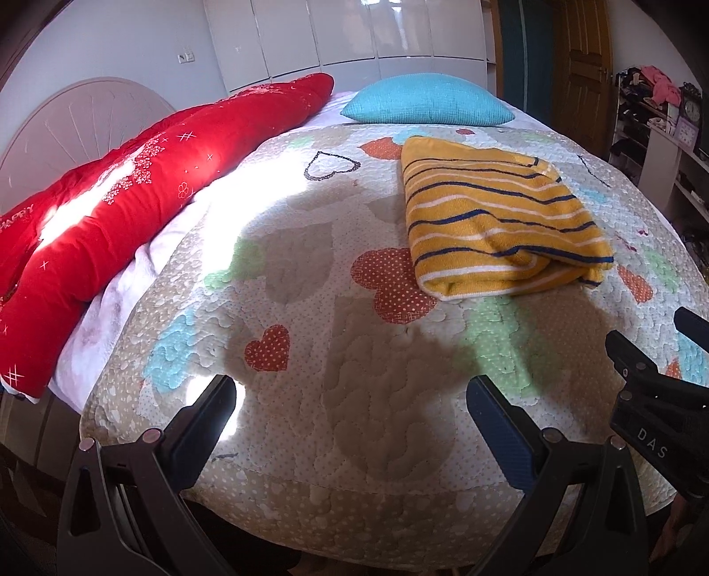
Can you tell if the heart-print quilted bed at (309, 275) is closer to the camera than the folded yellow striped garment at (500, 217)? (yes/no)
no
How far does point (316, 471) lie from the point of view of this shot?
14.5 cm
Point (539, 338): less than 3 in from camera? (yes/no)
no
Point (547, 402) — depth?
14.1 cm
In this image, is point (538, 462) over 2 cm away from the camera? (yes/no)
yes
